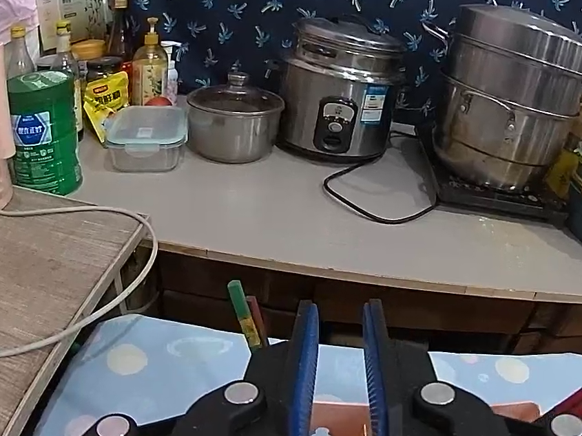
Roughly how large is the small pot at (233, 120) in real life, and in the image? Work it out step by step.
Real span ≈ 17.0 cm
Edges: (220, 161), (242, 73)
Span in the image = √((242 - 220)² + (161 - 73)²) = 91 px
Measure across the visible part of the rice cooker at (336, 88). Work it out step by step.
Real span ≈ 22.3 cm
Edges: (283, 75), (394, 103)
Span in the image = √((394 - 283)² + (103 - 75)²) = 114 px
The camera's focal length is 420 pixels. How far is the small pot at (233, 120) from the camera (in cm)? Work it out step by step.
Depth = focal length × real span / span in the image = 420 × 17.0 / 91 = 78.5 cm
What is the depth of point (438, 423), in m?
0.071
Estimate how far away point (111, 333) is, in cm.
42.3
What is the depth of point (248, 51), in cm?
101.6
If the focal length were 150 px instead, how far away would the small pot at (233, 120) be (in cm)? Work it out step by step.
Depth = focal length × real span / span in the image = 150 × 17.0 / 91 = 28.0 cm
